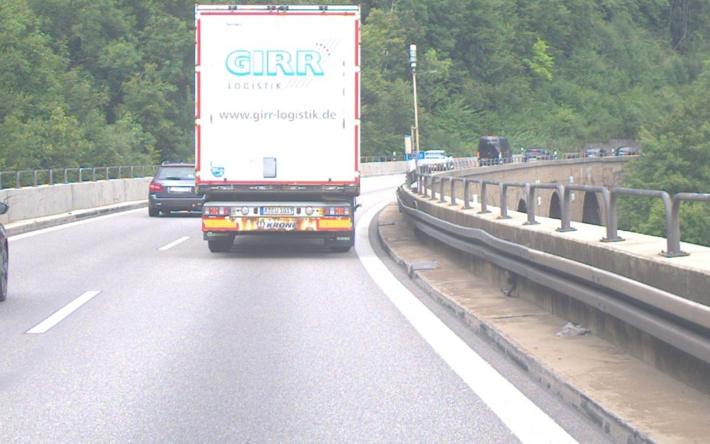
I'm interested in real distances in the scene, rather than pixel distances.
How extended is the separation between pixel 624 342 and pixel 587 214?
2.69m

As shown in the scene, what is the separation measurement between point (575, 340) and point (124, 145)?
6455 centimetres

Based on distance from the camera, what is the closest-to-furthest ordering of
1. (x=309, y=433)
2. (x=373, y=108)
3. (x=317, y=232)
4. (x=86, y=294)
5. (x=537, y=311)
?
(x=309, y=433) < (x=537, y=311) < (x=86, y=294) < (x=373, y=108) < (x=317, y=232)

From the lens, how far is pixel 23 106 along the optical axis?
65.6m

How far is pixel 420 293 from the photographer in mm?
23389

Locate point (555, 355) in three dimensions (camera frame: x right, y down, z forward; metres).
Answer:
(1.43, 0.94, 14.81)

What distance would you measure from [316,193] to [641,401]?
23.0 meters

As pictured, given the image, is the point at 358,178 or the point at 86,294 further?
the point at 358,178

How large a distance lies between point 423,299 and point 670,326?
10.0m

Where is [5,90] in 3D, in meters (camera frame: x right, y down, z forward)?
(-9.61, -3.59, 56.73)

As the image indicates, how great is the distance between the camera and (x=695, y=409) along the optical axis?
11404 mm

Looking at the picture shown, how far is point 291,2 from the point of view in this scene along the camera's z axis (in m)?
30.9

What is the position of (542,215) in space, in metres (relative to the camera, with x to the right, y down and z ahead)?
(2.04, -0.07, 22.74)

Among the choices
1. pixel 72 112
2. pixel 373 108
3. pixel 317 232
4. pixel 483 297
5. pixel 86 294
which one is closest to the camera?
pixel 483 297

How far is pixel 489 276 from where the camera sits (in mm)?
23884

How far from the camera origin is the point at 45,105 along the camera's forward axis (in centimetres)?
6533

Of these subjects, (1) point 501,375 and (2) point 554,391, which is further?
(1) point 501,375

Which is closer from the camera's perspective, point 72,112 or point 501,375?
point 501,375

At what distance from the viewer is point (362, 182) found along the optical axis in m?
31.3

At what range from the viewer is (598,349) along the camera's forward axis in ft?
49.2

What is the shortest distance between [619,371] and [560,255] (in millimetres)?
3612

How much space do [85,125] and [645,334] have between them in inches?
2003

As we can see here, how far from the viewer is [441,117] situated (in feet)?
200
